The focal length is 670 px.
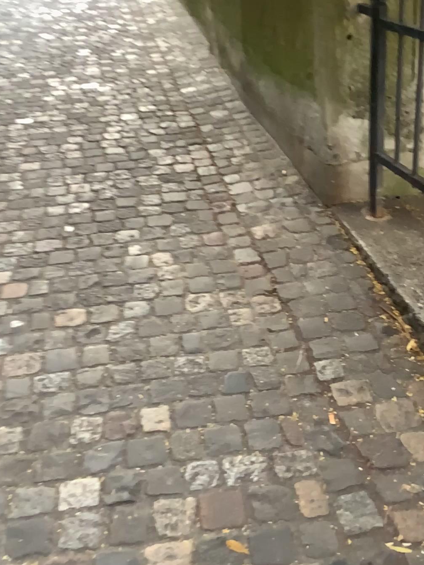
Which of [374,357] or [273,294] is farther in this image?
[273,294]

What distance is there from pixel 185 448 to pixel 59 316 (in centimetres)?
75

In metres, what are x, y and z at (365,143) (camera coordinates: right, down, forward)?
(0.60, -0.55, 2.56)

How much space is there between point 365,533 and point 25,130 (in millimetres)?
2992

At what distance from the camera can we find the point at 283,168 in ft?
10.4

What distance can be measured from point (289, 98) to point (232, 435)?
1.76 m

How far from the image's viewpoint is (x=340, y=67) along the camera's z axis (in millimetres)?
2487

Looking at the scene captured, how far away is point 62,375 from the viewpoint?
200 centimetres

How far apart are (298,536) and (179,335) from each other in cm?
81

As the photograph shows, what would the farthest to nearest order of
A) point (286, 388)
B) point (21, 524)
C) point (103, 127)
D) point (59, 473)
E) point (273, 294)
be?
point (103, 127) → point (273, 294) → point (286, 388) → point (59, 473) → point (21, 524)

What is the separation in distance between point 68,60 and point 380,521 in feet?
14.1

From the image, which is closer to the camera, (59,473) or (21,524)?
(21,524)

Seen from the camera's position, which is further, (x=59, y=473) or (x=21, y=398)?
(x=21, y=398)

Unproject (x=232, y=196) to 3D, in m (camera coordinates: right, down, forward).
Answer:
(0.09, -0.38, 2.96)

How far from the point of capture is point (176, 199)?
2.97 metres

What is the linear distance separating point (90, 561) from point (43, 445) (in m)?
0.38

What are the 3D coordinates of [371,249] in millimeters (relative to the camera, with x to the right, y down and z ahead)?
(588, -120, 2438)

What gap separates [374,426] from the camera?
1.77m

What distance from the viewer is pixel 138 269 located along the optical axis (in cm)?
250

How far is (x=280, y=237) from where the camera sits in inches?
104

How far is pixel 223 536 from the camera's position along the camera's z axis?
1526 mm

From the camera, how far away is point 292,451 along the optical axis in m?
1.72

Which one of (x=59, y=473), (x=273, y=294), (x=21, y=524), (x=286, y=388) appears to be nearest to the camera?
(x=21, y=524)
